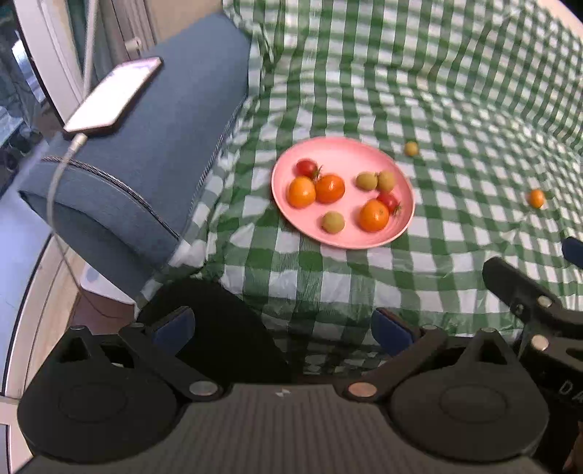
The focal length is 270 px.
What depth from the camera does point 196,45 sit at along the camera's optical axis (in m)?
0.34

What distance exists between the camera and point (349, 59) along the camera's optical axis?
540 millimetres

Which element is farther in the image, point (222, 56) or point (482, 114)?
point (482, 114)

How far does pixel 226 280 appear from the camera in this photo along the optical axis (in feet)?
0.97

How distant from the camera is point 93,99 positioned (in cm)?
22.7

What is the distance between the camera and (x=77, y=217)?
0.19 meters

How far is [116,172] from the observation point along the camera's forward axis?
208 mm

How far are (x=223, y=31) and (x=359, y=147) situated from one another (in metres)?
0.35

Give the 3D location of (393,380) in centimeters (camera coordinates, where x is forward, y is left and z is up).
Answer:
(6.2, -2.9, -3.6)

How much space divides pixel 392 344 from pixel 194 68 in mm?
399

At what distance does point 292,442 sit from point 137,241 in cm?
23.2

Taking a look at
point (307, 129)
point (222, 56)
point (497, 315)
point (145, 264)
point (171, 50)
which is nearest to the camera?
point (145, 264)

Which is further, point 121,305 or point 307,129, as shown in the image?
point 121,305

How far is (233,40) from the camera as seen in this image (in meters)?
0.39

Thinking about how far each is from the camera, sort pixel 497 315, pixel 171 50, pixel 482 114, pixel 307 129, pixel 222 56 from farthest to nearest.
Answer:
pixel 482 114 > pixel 307 129 > pixel 222 56 > pixel 171 50 > pixel 497 315

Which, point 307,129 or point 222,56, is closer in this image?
point 222,56

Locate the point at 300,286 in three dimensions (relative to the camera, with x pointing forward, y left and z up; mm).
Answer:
(292, -17, -45)

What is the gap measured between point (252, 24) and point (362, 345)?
2.097ft

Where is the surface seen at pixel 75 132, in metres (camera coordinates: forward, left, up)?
(0.199, 0.214, 0.115)

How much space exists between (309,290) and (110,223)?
8.30 inches

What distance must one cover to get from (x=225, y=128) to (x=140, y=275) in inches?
10.30

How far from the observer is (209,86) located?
328mm

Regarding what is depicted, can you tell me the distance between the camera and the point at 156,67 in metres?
0.27
